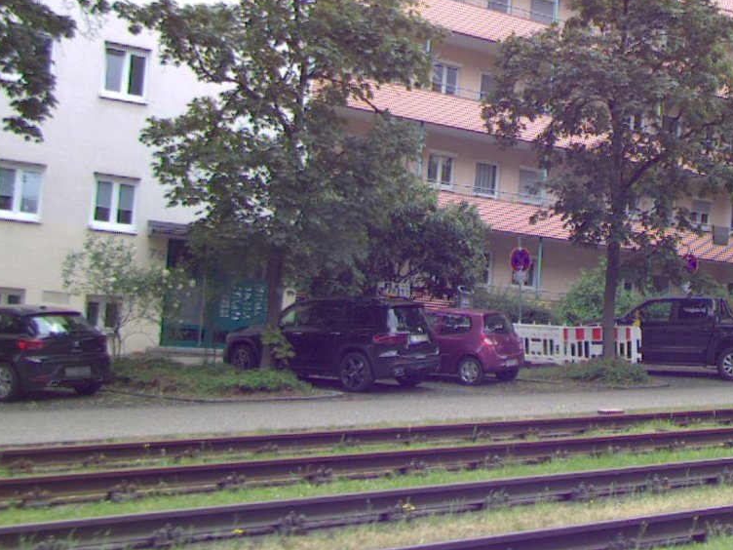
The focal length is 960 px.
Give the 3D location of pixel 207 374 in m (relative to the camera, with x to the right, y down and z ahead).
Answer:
(-2.60, 1.61, 16.76)

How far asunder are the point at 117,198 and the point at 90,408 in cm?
942

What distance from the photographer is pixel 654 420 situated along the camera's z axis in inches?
430

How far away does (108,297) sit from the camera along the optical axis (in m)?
18.0

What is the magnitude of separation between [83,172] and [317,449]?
14708mm

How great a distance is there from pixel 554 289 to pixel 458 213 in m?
5.31

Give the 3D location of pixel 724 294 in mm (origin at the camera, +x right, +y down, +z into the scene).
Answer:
(11403, 579, 29260)

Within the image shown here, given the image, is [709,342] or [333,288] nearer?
[709,342]

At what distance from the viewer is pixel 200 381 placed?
16.5 metres

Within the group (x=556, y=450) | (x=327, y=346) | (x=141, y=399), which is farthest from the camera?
(x=327, y=346)

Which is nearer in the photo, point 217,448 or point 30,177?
point 217,448

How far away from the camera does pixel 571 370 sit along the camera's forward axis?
1975cm

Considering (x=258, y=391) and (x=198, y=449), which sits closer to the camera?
(x=198, y=449)

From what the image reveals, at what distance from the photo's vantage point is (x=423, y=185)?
2487cm

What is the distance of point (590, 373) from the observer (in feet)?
64.0

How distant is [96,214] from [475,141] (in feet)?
41.5

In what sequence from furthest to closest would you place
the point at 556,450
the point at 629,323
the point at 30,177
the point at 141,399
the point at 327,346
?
the point at 30,177 → the point at 629,323 → the point at 327,346 → the point at 141,399 → the point at 556,450

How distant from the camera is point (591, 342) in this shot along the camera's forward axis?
20634 millimetres

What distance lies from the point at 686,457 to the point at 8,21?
38.0ft

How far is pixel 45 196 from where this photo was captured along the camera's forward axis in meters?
21.8

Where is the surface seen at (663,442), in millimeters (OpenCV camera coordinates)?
(2944, 1600, 9194)

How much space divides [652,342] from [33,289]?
13.4m

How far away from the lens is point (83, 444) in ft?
29.1
